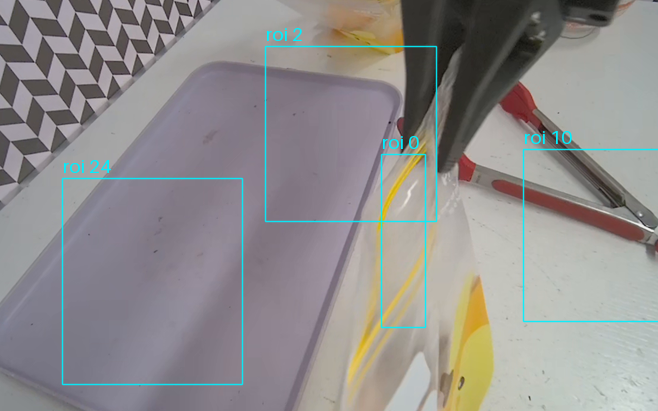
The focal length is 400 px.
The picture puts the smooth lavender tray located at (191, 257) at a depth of 35.0 centimeters.
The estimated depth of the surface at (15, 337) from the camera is 32.1 centimeters.
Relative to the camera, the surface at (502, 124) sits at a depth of 41.1 centimeters.
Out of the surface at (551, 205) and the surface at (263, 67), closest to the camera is the surface at (551, 205).
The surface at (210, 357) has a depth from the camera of 29.8 centimeters.
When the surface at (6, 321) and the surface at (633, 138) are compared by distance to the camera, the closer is the surface at (6, 321).
